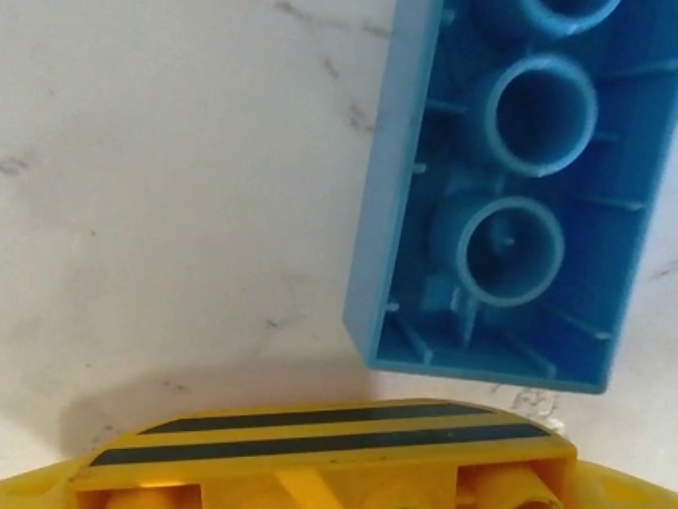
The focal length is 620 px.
1. Any idea how far the marble table at x=53, y=162 is from the blue brick at x=528, y=162, in millimeters?
63
2. Based on this photo, what's the distance between the point at x=220, y=164 and the point at x=290, y=371, in millimeters?
33
3. whats closer to the camera the point at x=233, y=387 or the blue brick at x=528, y=162
blue brick at x=528, y=162
4. What's the camera's distance to the marble table at x=53, y=162, in millimeters?
86
5. What's the distance to the point at x=347, y=40 from the camera position, in millimeters?
89
